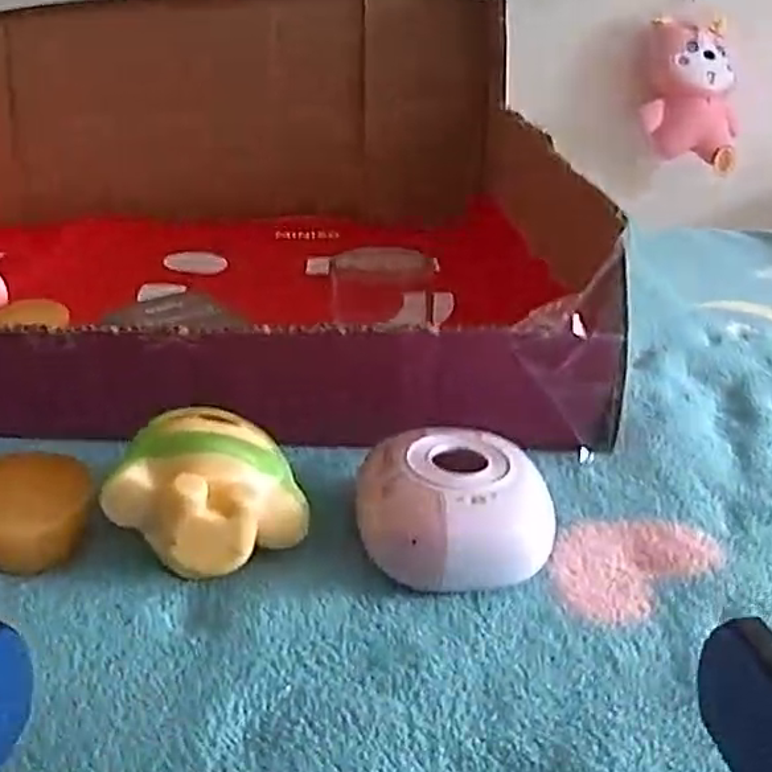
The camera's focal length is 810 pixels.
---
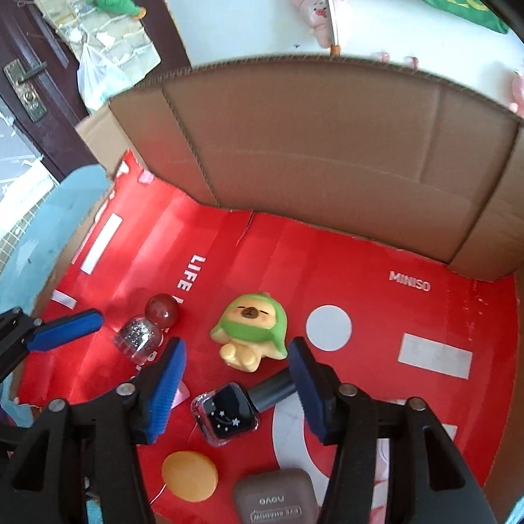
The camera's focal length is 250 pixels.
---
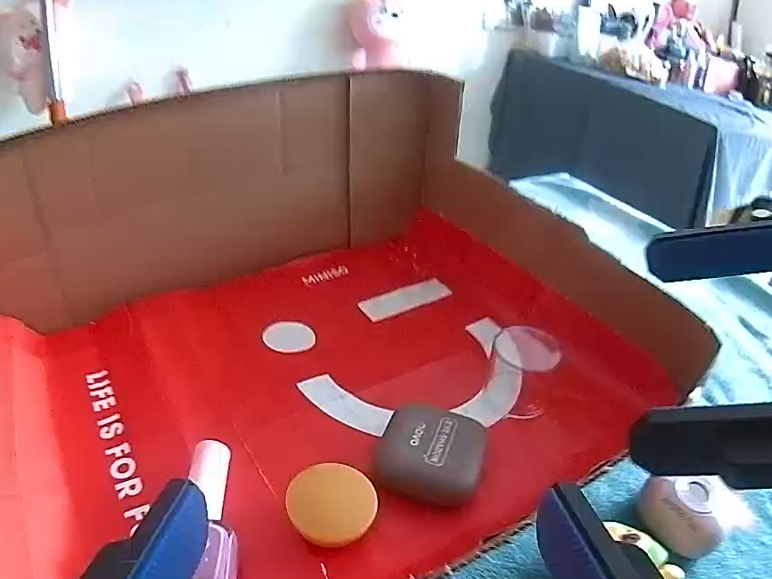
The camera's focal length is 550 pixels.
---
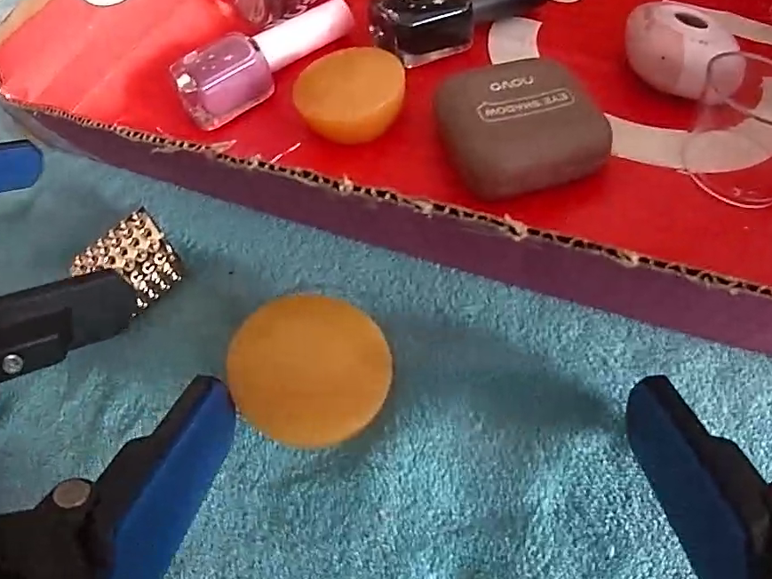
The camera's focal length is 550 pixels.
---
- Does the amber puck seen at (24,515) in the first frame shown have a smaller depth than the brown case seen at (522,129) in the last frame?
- no
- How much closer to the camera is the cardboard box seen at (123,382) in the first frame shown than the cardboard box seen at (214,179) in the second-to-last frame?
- 10.7 cm
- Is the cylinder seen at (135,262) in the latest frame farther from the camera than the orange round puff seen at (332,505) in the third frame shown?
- no
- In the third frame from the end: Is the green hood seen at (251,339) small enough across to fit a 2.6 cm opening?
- no
